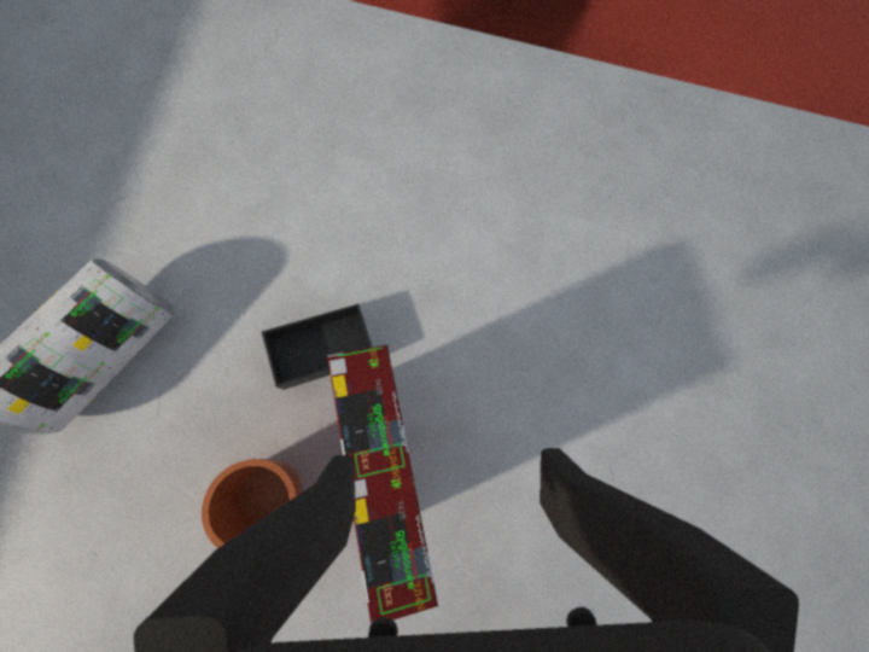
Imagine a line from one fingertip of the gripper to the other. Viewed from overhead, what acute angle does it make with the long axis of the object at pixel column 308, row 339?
approximately 17°
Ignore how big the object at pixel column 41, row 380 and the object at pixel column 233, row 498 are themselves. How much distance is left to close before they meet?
approximately 11.8 cm
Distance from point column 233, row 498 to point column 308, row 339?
approximately 13.7 cm
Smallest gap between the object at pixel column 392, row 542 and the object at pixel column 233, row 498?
approximately 4.9 cm
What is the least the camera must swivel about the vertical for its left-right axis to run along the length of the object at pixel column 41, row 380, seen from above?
approximately 55°
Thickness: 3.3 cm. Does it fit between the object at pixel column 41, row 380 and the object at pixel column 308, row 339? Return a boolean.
true
